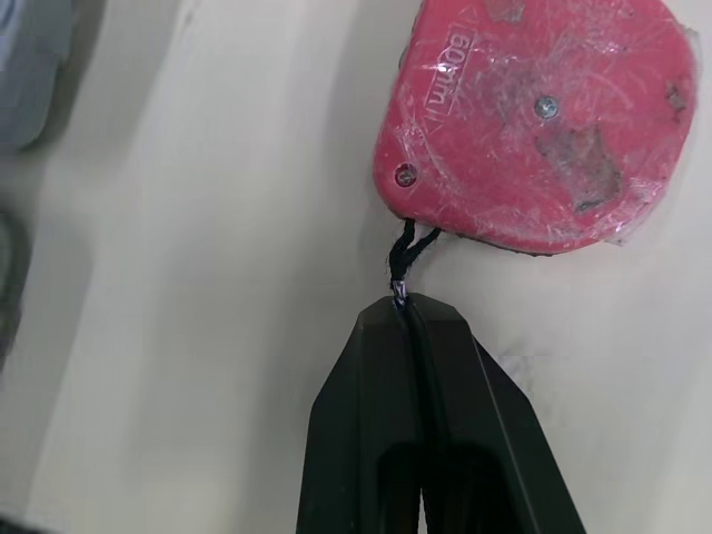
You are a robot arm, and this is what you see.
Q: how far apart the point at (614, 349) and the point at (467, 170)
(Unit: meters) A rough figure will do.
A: ~0.06 m
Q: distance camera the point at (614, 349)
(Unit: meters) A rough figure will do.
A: ~0.10 m
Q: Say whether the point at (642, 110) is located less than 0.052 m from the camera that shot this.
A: no
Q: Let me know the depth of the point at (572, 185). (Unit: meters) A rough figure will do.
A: ~0.09 m
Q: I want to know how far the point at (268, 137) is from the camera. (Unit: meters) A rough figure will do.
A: ~0.10 m
